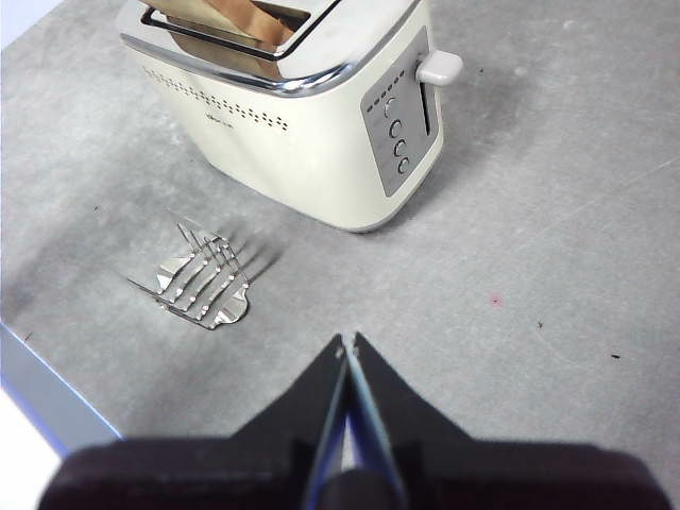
<question>Distance from the point at x=295, y=159 to the point at x=653, y=47?
[A] 0.180 m
[B] 0.084 m
[C] 0.385 m</question>
<answer>[C] 0.385 m</answer>
<question>How much is the distance from the point at x=146, y=61 to the point at x=479, y=369?
[A] 0.356 m
[B] 0.575 m</question>
<answer>[A] 0.356 m</answer>
<question>distance camera the point at x=653, y=47
[A] 0.284 m
[B] 0.476 m</question>
<answer>[B] 0.476 m</answer>
